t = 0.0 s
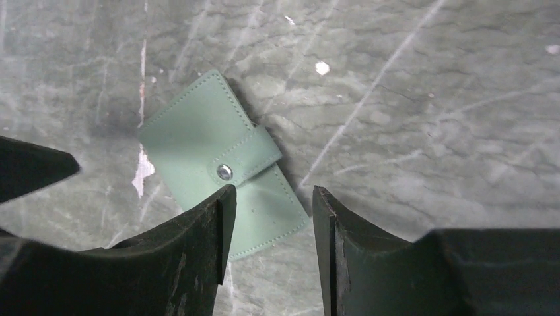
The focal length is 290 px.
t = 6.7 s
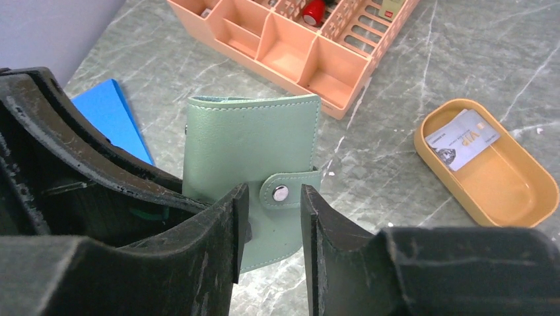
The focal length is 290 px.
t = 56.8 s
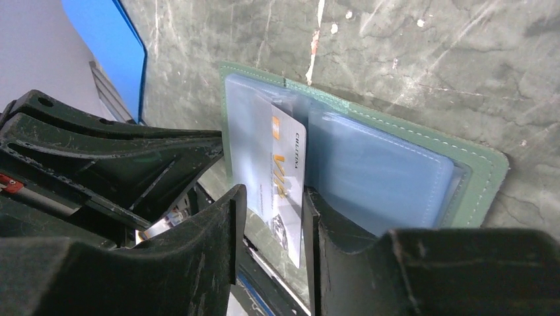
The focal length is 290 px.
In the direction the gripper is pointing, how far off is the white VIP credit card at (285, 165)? ~1.1 cm.
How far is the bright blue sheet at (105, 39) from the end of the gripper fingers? ~34.9 cm.
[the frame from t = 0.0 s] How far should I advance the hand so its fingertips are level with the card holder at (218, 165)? ~2.3 cm.
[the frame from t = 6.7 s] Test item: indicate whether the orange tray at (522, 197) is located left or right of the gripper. Right.
